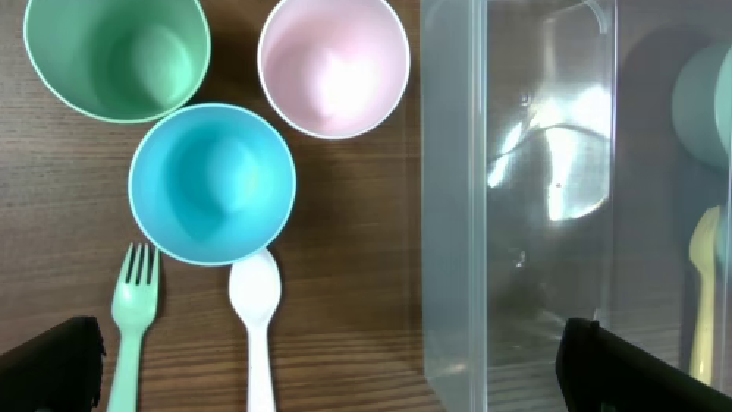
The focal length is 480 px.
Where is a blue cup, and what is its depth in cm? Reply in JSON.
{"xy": [211, 170], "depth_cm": 29.8}
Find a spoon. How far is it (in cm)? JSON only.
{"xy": [254, 289], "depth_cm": 30.7}
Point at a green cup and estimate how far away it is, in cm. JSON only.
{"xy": [118, 34], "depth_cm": 27.6}
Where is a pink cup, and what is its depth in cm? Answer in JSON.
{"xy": [333, 53], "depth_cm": 30.9}
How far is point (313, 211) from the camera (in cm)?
31.9
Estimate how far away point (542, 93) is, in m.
0.35
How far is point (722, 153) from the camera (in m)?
0.30
